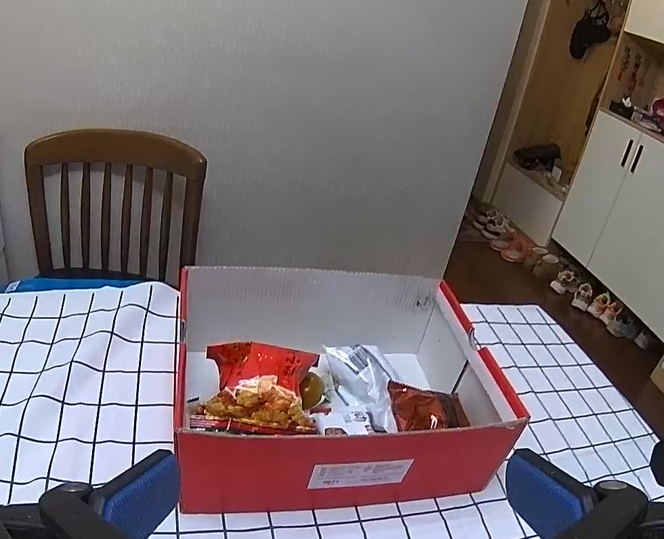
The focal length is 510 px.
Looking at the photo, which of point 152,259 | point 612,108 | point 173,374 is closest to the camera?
point 173,374

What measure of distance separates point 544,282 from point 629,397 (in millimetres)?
907

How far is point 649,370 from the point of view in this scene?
6.627 feet

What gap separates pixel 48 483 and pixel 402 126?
3.797 feet

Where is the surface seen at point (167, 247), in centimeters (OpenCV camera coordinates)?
(-39.5, -5.9, 117.9)

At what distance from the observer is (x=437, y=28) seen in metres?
1.153

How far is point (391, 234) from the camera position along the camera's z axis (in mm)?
1451

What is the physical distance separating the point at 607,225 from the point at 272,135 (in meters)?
1.874

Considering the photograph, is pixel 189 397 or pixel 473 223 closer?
pixel 189 397

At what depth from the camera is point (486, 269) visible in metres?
2.591

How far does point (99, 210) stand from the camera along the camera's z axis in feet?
3.737

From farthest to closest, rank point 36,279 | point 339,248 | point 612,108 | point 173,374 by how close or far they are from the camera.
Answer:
point 612,108 → point 339,248 → point 36,279 → point 173,374

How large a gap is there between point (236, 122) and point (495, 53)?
0.701 meters

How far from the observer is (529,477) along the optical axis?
0.109m

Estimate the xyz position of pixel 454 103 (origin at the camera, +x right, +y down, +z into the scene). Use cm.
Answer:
(32.1, -44.9, 128.1)

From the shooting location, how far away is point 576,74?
2.789m

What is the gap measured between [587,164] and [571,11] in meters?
1.098

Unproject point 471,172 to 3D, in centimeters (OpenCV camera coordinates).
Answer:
(39.9, -28.8, 141.3)

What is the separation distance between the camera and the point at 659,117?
2187 millimetres

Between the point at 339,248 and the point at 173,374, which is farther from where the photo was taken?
the point at 339,248

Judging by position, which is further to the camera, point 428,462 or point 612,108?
point 612,108

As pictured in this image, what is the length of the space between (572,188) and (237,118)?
2.041 m

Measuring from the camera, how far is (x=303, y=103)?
46.36 inches
